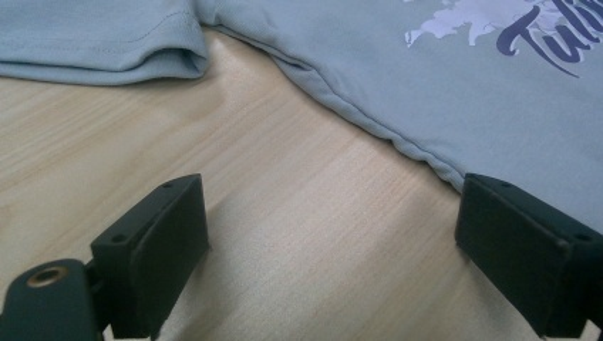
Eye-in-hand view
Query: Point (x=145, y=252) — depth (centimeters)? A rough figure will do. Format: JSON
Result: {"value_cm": 6}
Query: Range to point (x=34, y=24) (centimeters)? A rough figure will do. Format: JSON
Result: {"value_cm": 15}
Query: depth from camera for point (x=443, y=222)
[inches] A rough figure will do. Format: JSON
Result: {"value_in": 4}
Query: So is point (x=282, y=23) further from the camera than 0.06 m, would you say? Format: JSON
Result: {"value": true}
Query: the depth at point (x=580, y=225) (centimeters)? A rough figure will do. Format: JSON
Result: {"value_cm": 6}
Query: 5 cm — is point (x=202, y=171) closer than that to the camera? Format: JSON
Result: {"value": false}
